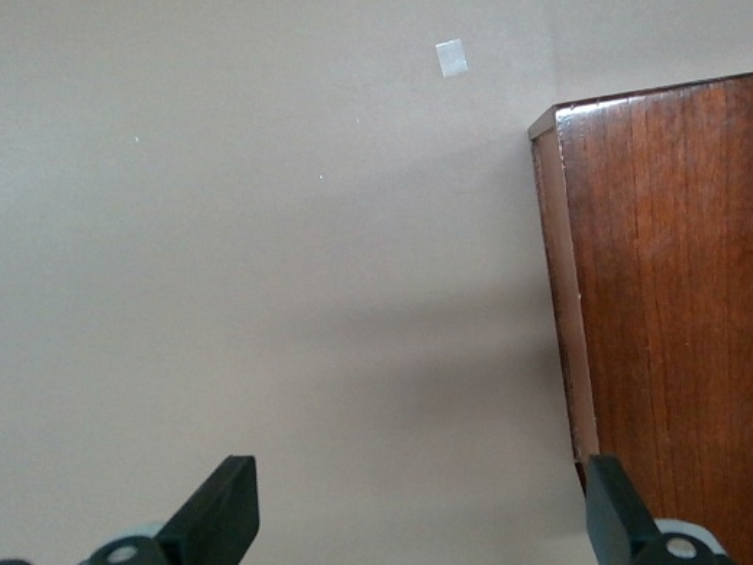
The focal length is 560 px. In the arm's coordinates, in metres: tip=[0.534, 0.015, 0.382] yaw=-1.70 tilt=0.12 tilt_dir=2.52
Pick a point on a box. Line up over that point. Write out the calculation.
Box: pixel (743, 317)
Where the gripper would land: (469, 252)
Offset right in the image ≈ 0.171 m
Offset up in the image ≈ -0.005 m
Image right, in the arm's axes = (cos(yaw), sin(yaw)) = (cos(-1.70), sin(-1.70)) = (-0.129, -0.992)
Image up, in the arm's axes = (-sin(yaw), cos(yaw)) = (0.992, -0.129)
Move = offset right * image right + offset up * image up = 0.171 * (-0.129, -0.992) + (-0.005) * (0.992, -0.129) = (-0.027, -0.169) m
Target = tip + move = (0.534, 0.015) + (-0.027, -0.169) = (0.507, -0.154) m
Length of the move = sqrt((-0.027)^2 + (-0.169)^2) = 0.171 m
Lined up before the move (within 0.02 m)? 0.171 >= 0.02, so no
